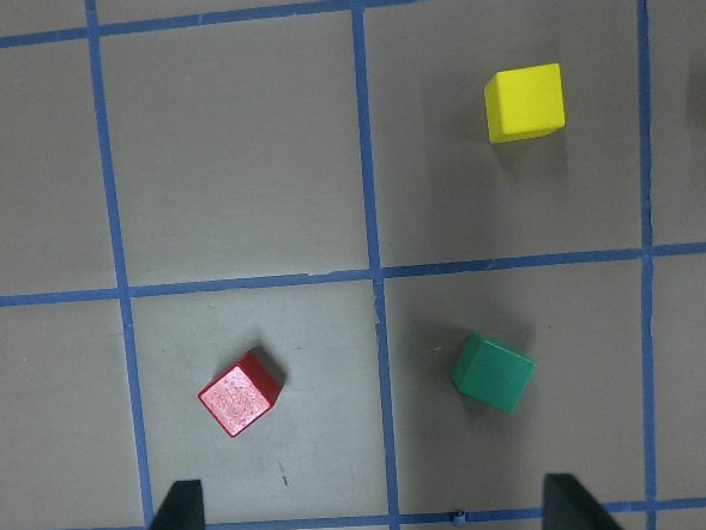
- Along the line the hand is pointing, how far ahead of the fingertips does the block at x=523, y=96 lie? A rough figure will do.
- Around 30 centimeters to go.
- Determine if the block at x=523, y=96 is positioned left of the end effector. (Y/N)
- N.
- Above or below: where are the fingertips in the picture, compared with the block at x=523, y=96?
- The fingertips appear below the block at x=523, y=96 in the picture.
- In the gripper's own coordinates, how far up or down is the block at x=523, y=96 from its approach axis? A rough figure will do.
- It's 18 centimeters up in the gripper's frame.
